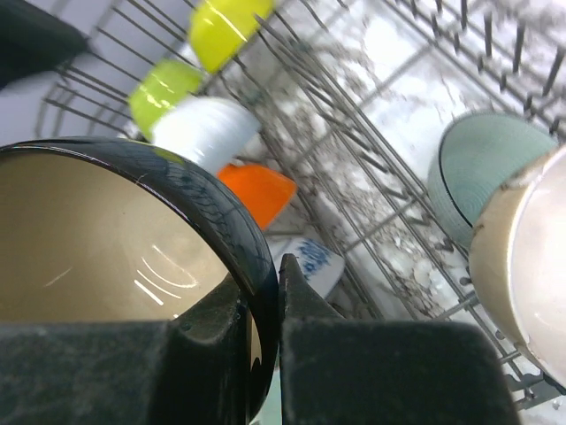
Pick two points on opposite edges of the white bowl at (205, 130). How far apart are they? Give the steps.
Actual size ≈ 7.4 cm
Opposite edges: (171, 111), (242, 147)
Size in the image = sqrt((242 - 171)^2 + (147 - 111)^2) = 80 px
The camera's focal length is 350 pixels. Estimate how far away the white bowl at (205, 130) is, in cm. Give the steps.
Depth = focal length * actual size / size in the image = 350 * 7.4 / 80 = 32.4 cm
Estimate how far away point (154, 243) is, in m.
0.153
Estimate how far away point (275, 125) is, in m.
0.433
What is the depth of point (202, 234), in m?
0.089
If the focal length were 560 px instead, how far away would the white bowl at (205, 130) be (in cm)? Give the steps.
Depth = focal length * actual size / size in the image = 560 * 7.4 / 80 = 51.8 cm
